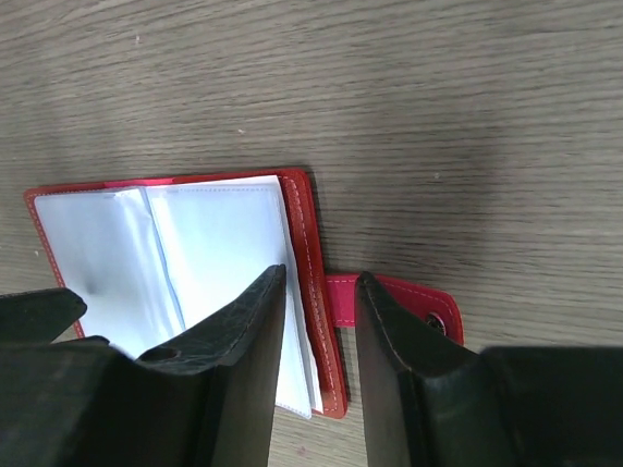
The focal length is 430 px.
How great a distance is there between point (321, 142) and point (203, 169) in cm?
5.2

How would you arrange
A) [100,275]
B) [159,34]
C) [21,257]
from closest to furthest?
1. [159,34]
2. [100,275]
3. [21,257]

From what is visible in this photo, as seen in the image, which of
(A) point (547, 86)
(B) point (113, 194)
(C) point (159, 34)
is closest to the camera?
(A) point (547, 86)

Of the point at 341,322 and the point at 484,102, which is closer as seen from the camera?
the point at 484,102

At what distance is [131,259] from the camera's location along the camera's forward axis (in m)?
0.194

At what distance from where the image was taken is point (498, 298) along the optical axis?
0.131 m

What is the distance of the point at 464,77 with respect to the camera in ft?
0.372

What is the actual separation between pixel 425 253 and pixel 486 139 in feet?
0.131

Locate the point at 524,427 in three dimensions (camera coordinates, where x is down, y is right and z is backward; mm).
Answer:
(14, 16, -31)

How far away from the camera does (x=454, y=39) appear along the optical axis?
11.1 centimetres

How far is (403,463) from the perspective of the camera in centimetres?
6.7

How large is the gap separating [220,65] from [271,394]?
107 millimetres

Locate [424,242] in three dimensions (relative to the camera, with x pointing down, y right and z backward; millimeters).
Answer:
(3, 36, -136)

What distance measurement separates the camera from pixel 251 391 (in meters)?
0.083

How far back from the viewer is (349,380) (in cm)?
17.0

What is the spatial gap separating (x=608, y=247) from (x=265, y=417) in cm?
10.1

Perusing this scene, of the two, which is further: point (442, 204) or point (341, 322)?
point (341, 322)

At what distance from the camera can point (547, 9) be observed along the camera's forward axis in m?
0.100

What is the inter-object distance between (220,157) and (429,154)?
7.7 cm

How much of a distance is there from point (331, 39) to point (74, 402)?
119 millimetres

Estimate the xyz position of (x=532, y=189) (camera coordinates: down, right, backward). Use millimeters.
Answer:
(-12, 61, -116)

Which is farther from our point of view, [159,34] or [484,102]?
[159,34]

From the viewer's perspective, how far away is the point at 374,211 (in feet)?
0.458
